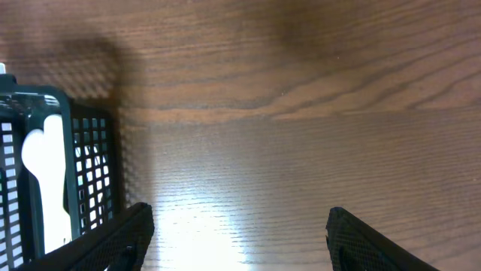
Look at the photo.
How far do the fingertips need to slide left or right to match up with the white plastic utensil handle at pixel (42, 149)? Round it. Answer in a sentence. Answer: My estimate is 22 centimetres left.
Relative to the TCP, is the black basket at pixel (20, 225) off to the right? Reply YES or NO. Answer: NO
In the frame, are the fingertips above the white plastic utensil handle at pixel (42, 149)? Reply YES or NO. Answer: NO.
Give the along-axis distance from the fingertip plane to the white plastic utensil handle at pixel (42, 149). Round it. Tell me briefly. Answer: Approximately 16 centimetres.
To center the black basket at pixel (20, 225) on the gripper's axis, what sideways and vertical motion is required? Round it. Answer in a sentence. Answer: It's 24 centimetres left and 13 centimetres down.
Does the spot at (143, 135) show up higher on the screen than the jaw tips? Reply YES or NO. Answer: YES.
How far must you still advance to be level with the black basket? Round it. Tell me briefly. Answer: Something like 13 centimetres.
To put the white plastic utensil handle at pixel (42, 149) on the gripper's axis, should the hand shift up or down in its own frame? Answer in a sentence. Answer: It's down.
